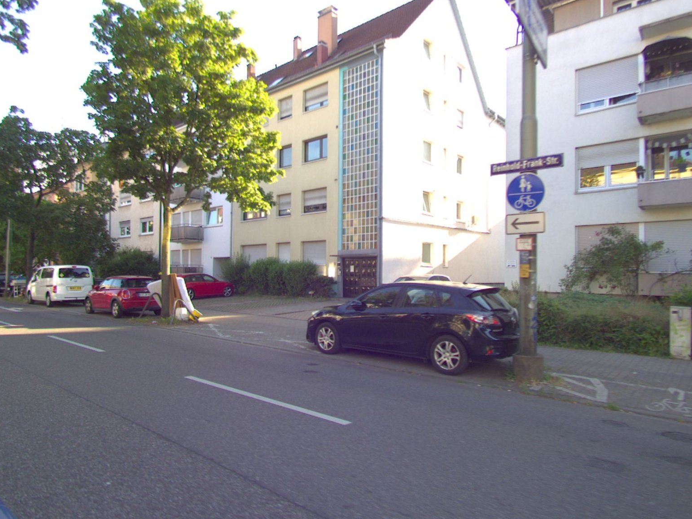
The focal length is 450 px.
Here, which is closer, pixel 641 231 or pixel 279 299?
pixel 641 231

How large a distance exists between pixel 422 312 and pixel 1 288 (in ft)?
96.9

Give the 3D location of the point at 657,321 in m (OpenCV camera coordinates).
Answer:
(6.50, 1.25, 9.61)

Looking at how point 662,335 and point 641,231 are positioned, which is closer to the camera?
point 662,335

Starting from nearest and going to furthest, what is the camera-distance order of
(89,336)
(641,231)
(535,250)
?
(89,336)
(641,231)
(535,250)

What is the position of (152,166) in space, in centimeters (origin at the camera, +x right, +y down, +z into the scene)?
(-630, -295, 1444)

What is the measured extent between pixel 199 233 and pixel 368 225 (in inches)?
574

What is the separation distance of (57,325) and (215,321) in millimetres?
4484

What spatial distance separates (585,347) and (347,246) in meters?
14.4

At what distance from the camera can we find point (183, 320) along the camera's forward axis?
1380 cm

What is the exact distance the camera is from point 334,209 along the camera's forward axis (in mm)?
23221

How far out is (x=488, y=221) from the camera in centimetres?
3085

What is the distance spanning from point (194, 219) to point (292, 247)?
10.9m

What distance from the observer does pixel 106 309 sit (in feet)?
51.4

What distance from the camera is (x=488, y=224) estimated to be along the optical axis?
101 feet

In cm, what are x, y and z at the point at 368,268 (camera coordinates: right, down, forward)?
(106, 42, 2188)

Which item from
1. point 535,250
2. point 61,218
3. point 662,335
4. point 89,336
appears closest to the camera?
point 662,335

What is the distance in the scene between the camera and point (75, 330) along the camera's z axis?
37.9 feet

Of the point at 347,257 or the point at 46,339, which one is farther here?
the point at 347,257

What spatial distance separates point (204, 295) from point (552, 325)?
61.0ft

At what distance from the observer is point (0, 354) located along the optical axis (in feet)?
25.0

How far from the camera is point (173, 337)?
35.6ft

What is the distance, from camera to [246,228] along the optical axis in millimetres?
27910
